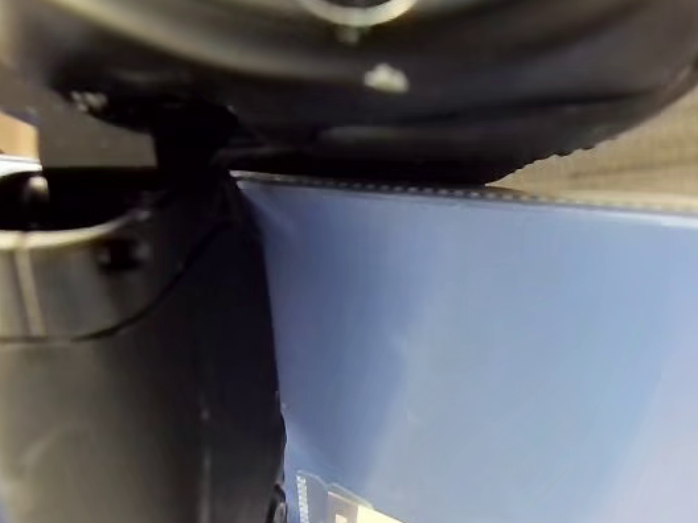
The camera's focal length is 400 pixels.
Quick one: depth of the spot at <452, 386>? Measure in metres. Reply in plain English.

Depth: 0.074 m.

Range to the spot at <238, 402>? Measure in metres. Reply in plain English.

0.069 m or so.

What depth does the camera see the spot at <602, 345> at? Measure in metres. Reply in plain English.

Somewhere near 0.064 m.

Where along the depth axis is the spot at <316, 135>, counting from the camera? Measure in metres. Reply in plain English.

Depth: 0.061 m.

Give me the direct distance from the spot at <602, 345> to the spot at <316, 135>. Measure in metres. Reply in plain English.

Around 0.055 m.

